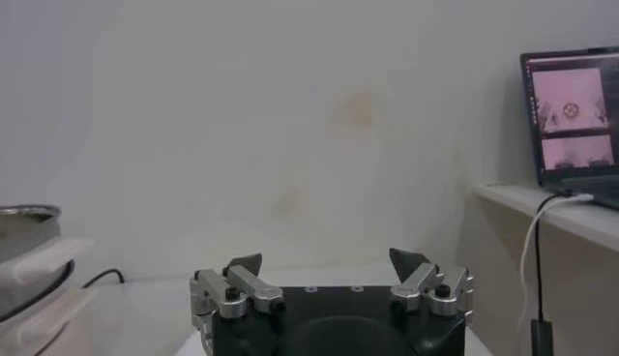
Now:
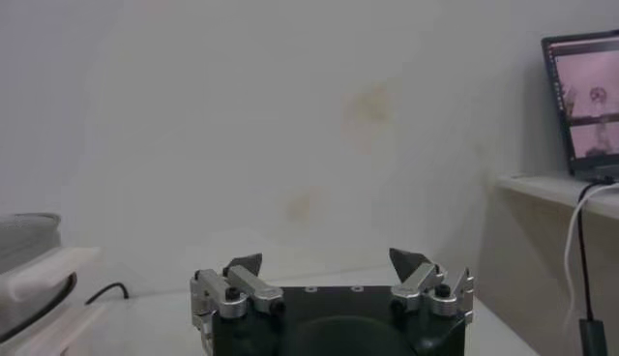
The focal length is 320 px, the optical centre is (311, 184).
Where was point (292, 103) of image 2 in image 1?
[281, 108]
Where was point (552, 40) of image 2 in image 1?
[530, 56]
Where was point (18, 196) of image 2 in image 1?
[23, 185]
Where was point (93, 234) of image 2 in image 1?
[92, 223]
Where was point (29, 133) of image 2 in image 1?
[34, 126]
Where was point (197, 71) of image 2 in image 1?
[192, 74]
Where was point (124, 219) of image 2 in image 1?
[121, 210]
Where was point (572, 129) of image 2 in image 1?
[543, 142]
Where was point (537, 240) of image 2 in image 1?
[510, 244]
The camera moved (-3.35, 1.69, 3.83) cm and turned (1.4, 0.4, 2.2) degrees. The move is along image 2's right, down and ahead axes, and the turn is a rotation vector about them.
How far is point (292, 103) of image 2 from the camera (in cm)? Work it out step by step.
In image 1: (281, 108)
Lens distortion: small
With the camera's turn undone = (281, 108) rotated by (-1.4, -0.4, -2.2) degrees = (276, 117)
Disparity in x = 276 − 292 = -16 px
Pixels from centre = 276 − 311 = -35 px
Depth = (focal length × move right − pixels from centre × move ahead) / disparity = (320 × (-3.35) − (-35) × 3.83) / (-16) = (-1072 − (-134.05)) / (-16) = -937.95 / (-16) = 58.6 cm
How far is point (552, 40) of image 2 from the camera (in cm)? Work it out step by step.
In image 1: (530, 56)
Lens distortion: small
With the camera's turn undone = (530, 56) rotated by (-1.4, -0.4, -2.2) degrees = (520, 57)
Disparity in x = 520 − 552 = -32 px
Pixels from centre = 520 − 311 = 209 px
Depth = (focal length × move right − pixels from centre × move ahead) / disparity = (320 × (-3.35) − 209 × 3.83) / (-32) = (-1072 − 800.47) / (-32) = -1872.47 / (-32) = 58.5 cm
